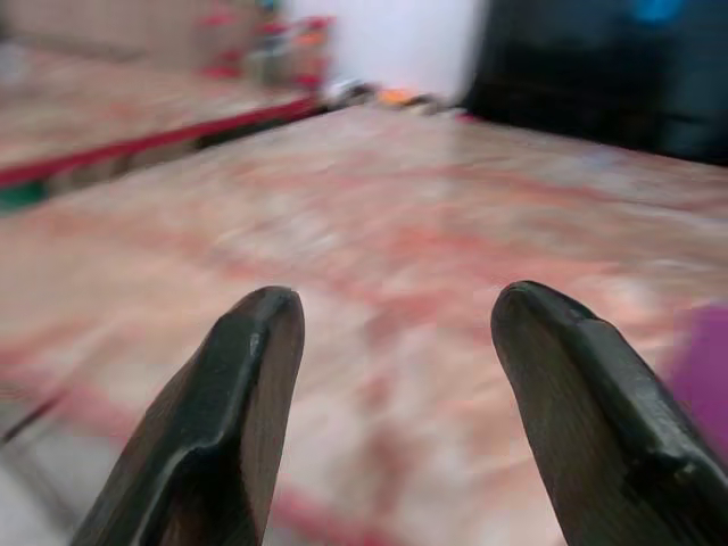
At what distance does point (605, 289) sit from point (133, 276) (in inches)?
13.65

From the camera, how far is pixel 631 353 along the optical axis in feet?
0.22

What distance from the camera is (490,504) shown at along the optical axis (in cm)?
18.4

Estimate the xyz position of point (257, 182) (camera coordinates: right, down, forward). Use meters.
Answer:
(-0.114, -0.094, 0.477)

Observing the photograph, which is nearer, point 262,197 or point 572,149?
point 262,197

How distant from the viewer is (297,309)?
102mm

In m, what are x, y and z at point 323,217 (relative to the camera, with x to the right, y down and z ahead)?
(-0.040, -0.050, 0.417)

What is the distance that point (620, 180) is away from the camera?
848 millimetres

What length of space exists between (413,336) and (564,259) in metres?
0.20

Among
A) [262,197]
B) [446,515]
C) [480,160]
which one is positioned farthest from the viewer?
[480,160]

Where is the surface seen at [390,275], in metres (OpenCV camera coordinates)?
(0.016, 0.001, 0.338)

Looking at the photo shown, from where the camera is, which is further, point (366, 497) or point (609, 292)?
point (609, 292)

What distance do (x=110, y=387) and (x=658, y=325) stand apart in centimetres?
34.5

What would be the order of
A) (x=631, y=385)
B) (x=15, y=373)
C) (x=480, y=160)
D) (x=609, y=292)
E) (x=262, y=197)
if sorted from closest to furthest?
(x=631, y=385) → (x=15, y=373) → (x=609, y=292) → (x=262, y=197) → (x=480, y=160)

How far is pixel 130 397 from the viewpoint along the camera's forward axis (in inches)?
8.27

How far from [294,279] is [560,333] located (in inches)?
9.96

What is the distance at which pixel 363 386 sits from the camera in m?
0.23

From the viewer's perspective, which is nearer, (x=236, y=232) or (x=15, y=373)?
(x=15, y=373)

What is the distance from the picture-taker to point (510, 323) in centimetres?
9.7

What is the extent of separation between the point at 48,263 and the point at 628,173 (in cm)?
92.2

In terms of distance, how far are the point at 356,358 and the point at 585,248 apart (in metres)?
0.29

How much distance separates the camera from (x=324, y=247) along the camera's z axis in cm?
36.5

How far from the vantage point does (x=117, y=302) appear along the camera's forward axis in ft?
0.88
